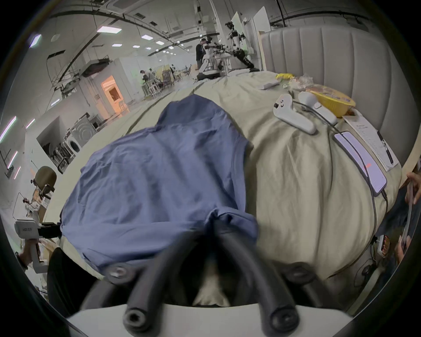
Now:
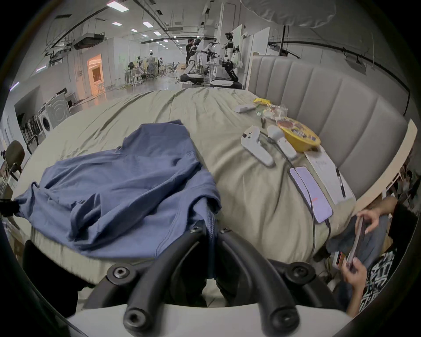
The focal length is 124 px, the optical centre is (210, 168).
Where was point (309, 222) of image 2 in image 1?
[368, 193]
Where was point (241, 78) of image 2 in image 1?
[257, 63]
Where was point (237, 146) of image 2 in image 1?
[271, 118]
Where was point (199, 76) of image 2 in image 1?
[214, 72]
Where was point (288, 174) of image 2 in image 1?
[334, 140]
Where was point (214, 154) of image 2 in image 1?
[247, 129]
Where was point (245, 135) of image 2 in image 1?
[276, 105]
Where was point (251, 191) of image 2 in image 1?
[299, 161]
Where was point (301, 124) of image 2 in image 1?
[330, 89]
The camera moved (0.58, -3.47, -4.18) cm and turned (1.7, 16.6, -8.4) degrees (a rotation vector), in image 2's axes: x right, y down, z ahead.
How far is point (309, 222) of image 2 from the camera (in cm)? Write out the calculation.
Match in image 1: (368, 193)
Lens distortion: too large to triangulate
Depth by eye ≈ 19.0 cm
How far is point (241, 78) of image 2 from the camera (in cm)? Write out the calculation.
Match in image 1: (257, 63)
Lens distortion: too large to triangulate
Depth by eye ≈ 293.2 cm
